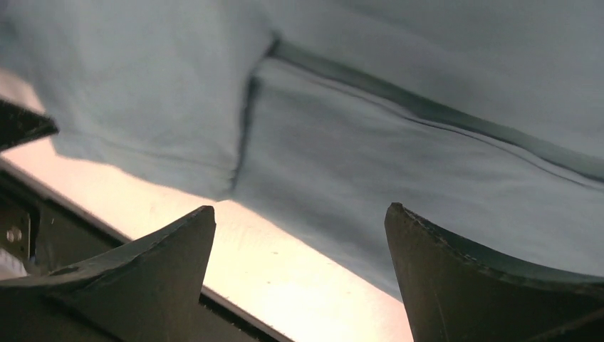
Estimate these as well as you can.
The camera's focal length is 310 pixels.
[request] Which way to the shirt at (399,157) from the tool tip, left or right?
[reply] right
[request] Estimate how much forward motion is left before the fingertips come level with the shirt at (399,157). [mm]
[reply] approximately 41mm
